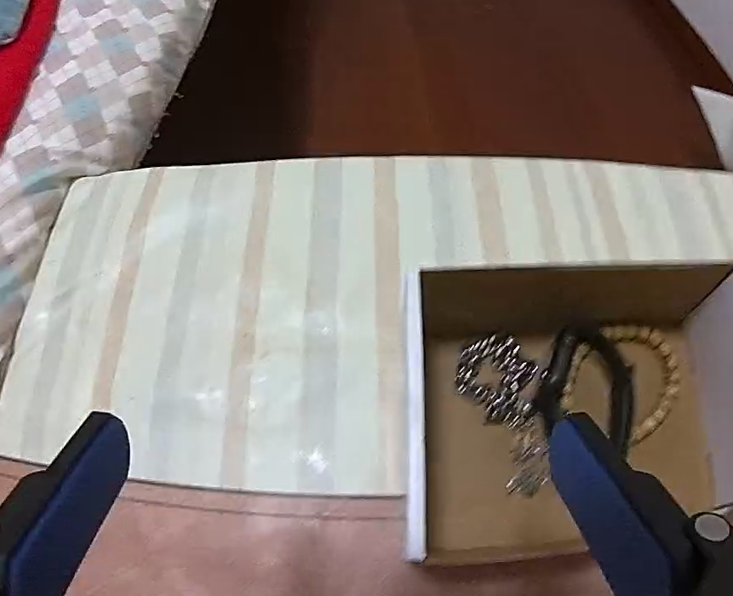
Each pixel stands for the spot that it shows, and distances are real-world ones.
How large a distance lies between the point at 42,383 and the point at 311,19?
1.165 meters

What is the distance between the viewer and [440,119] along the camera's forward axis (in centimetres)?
99.1

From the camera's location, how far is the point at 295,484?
252 millimetres

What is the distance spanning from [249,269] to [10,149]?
0.747ft

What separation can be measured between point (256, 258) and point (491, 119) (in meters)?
0.819

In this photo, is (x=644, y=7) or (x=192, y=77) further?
(x=644, y=7)

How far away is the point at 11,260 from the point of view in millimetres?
293

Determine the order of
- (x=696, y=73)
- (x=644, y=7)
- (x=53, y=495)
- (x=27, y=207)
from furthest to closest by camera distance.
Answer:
(x=644, y=7)
(x=696, y=73)
(x=27, y=207)
(x=53, y=495)

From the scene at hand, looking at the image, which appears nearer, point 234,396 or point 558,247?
point 234,396

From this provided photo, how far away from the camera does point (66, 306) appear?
30.0 cm

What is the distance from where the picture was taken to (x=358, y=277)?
305mm

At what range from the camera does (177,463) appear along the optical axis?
0.256 meters

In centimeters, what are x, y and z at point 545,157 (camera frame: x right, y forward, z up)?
(34.9, 94.4, 26.7)

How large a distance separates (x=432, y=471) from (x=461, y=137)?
0.831 meters

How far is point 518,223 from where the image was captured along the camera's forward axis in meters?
0.319

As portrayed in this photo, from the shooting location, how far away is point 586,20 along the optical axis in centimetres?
116.2

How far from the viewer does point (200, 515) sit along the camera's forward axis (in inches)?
9.59

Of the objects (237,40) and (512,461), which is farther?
(237,40)

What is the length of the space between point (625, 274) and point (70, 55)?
0.480m

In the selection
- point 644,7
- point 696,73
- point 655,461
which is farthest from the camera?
point 644,7

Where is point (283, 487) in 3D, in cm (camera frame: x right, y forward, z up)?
(-4.1, 25.1, -9.7)

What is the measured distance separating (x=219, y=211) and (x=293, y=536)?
0.678 ft

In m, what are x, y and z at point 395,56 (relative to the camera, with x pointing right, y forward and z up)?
(0.070, 1.085, 0.539)
